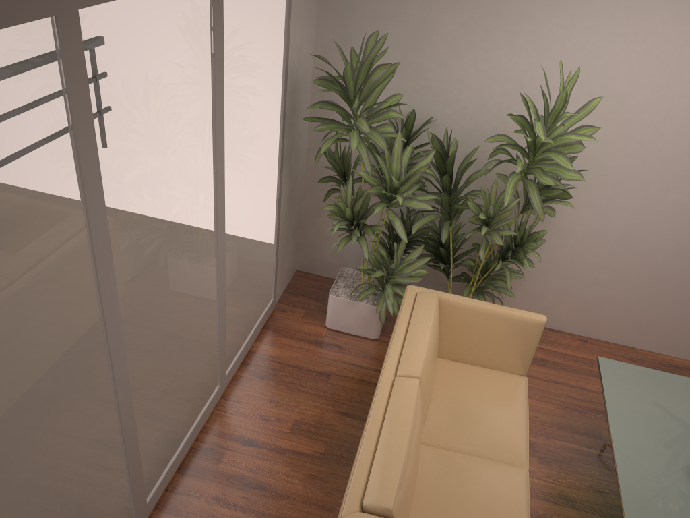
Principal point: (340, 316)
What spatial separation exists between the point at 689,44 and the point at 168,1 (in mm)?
3088

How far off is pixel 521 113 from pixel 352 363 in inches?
80.9

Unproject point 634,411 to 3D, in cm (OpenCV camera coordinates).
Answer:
(164, 53, 332)

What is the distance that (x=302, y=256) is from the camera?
505 centimetres

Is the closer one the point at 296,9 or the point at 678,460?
the point at 678,460

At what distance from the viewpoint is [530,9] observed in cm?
364

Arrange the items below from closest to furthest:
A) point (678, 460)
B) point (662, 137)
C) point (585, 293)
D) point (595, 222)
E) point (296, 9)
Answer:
point (678, 460), point (296, 9), point (662, 137), point (595, 222), point (585, 293)

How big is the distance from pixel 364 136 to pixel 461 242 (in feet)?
3.61

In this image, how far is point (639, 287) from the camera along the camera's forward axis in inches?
176

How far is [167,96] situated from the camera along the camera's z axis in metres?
2.28

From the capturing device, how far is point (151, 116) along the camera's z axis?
2194 millimetres

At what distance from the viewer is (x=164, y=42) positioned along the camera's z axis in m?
2.16

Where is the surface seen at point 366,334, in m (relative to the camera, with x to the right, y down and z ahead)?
(0.19, 0.13, 4.47)

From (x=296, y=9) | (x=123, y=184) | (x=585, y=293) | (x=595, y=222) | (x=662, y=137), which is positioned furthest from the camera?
(x=585, y=293)

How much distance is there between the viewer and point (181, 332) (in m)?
2.95

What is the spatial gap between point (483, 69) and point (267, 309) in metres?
2.22

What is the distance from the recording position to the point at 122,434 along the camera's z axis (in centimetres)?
256

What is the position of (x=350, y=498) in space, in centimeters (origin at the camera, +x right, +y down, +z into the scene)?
(4, 72, 237)

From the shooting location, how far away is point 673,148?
388 cm

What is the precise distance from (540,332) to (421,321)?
787 mm

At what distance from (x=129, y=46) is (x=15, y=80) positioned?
21.7 inches

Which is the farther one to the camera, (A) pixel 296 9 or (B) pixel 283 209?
(B) pixel 283 209

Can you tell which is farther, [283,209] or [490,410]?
[283,209]
